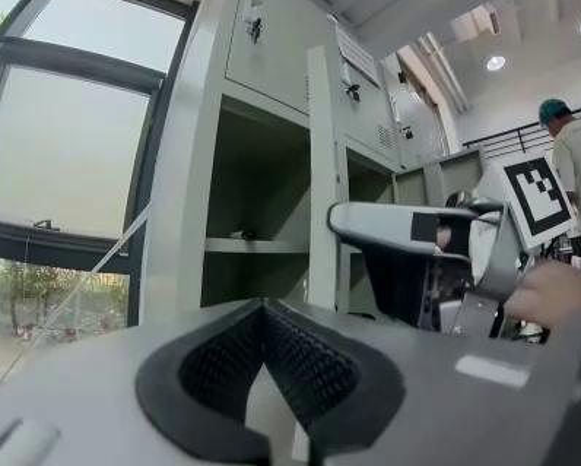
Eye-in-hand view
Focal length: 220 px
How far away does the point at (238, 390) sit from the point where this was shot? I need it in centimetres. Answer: 9.1 cm
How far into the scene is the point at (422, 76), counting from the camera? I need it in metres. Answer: 4.000 m
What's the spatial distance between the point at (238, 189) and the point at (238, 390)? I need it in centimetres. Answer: 67.1 cm
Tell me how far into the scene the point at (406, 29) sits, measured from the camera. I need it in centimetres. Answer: 113.5 cm
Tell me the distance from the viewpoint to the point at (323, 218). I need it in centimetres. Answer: 18.1 cm
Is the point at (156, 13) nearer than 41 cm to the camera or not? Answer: Nope
